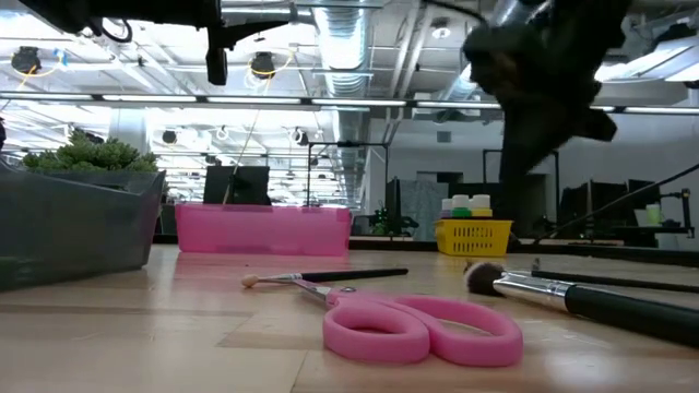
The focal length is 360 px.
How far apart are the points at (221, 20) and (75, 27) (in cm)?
16.3
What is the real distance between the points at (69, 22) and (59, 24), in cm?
1.3
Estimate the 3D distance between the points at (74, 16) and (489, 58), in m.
0.439
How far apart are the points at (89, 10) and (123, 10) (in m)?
0.032
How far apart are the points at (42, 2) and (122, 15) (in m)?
0.071
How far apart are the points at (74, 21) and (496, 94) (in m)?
0.456
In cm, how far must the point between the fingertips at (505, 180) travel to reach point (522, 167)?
1.9
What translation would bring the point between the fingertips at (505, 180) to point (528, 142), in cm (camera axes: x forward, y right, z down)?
-2.4, 0.9, -3.1
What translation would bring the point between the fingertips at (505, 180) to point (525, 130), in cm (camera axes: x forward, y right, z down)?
-1.9, 0.9, -4.2
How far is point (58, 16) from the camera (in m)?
0.386
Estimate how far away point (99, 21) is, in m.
0.385
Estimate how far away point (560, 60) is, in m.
0.281
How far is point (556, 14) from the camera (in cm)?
28.9
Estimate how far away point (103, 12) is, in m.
0.381
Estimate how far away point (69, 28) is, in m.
0.407
